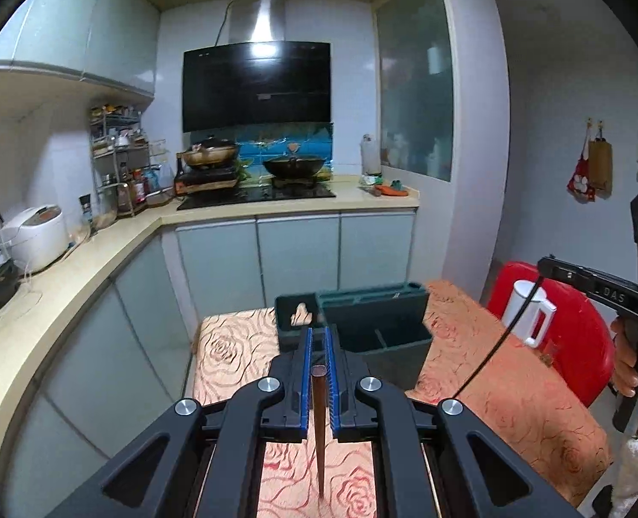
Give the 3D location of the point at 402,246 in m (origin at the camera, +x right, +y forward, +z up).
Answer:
(0.420, 1.280, 0.063)

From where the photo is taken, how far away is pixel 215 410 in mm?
65

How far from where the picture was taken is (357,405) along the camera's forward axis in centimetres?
6.7

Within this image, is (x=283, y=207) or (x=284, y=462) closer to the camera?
(x=284, y=462)

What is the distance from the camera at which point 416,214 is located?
1.221m

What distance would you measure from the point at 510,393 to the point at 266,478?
0.419 meters

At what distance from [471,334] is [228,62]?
1.623 metres

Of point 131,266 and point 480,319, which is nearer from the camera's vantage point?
point 480,319

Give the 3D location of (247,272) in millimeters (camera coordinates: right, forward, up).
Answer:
(-329, 1182, -63)

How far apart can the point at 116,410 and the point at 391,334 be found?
0.745 metres

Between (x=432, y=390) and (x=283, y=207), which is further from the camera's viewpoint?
(x=283, y=207)

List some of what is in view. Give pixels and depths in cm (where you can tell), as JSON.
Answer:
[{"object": "wire spice rack", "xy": [119, 161]}, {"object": "brown chopstick", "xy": [318, 430]}, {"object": "rose-patterned worktop", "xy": [507, 396], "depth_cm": 32.4}, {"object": "hob", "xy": [256, 193], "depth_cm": 125.9}, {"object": "L-shaped beige countertop", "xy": [102, 260], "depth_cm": 59.3}, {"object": "white rice cooker", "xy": [36, 238]}]

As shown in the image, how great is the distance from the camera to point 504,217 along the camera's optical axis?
1.992 m

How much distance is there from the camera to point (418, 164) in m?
1.160

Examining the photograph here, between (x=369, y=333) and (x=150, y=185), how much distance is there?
4.708 feet

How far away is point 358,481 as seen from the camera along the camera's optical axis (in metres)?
0.238

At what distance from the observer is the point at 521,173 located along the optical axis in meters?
1.684

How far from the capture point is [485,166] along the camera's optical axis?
0.878 metres
